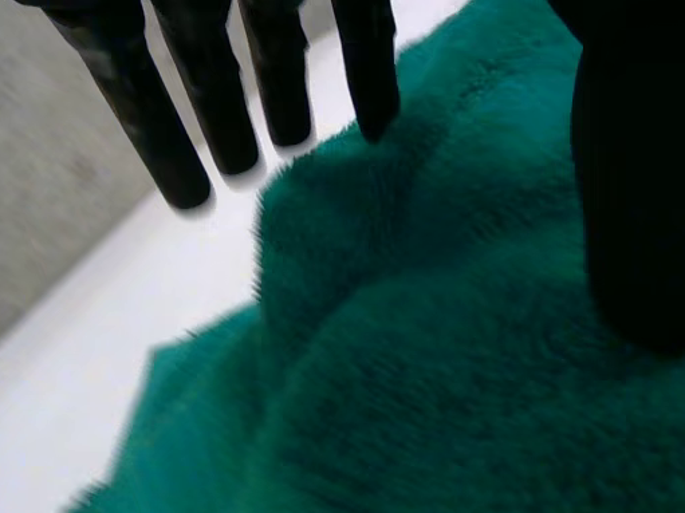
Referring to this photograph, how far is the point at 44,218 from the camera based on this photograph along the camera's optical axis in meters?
0.586

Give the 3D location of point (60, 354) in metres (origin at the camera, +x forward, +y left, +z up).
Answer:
(0.388, 0.204, -0.071)

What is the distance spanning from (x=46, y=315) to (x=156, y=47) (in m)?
0.383

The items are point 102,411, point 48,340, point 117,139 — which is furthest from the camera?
point 117,139

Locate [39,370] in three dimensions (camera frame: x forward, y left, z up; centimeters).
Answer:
(39.0, 22.1, -8.3)

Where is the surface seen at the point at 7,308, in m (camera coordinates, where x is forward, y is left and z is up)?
(0.549, 0.341, -0.054)

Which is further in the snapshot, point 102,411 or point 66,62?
point 66,62

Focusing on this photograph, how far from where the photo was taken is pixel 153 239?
48.6 cm

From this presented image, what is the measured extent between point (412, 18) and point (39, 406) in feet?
1.607

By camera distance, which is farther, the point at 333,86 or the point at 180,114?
the point at 180,114

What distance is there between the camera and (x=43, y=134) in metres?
0.596

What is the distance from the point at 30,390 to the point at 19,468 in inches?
3.78

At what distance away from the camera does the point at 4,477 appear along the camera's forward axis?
288 mm

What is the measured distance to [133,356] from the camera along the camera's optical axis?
0.305m

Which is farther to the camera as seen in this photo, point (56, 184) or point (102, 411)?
point (56, 184)

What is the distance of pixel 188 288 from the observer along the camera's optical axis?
33.2cm

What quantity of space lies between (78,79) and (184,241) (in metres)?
0.342

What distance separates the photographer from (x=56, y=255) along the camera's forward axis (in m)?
0.590

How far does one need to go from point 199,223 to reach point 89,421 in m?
0.192

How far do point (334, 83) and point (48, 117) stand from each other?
12.77 inches

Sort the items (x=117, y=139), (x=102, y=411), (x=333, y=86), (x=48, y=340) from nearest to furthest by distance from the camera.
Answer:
1. (x=102, y=411)
2. (x=48, y=340)
3. (x=333, y=86)
4. (x=117, y=139)

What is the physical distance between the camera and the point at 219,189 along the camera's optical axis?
477mm

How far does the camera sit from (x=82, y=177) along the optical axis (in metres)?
0.621
